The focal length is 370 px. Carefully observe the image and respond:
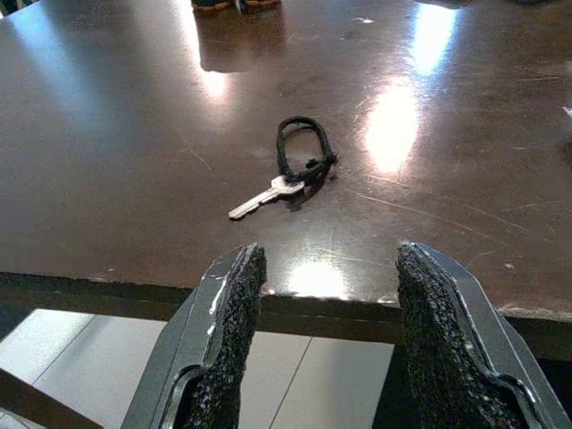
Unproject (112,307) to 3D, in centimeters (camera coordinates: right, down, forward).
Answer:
(-10.3, 4.9, 21.5)

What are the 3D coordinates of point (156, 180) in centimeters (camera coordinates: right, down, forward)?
(-9.3, -2.9, 26.0)

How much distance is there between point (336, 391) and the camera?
840mm

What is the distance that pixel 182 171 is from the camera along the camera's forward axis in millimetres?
266

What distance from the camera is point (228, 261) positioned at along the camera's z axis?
0.099 m

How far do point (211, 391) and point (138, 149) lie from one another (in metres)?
0.262

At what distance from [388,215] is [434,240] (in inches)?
1.17

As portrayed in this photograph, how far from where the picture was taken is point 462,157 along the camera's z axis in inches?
9.98

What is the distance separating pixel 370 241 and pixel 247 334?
0.422 feet

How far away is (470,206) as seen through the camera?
0.219 meters

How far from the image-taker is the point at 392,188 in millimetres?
236

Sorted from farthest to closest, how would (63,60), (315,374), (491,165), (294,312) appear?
(315,374), (63,60), (491,165), (294,312)

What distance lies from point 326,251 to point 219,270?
0.115 meters

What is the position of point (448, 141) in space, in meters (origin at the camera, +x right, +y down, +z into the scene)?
(0.113, -0.057, 0.268)

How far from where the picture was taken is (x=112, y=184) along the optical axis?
260 millimetres

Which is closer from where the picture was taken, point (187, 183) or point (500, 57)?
point (187, 183)

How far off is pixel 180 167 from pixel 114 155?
0.060 meters

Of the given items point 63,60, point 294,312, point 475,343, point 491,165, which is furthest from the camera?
point 63,60

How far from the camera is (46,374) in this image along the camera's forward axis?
0.924 m

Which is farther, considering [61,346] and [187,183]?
[61,346]

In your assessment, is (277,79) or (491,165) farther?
(277,79)

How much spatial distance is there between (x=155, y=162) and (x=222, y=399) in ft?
0.784

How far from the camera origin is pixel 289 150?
0.275 m
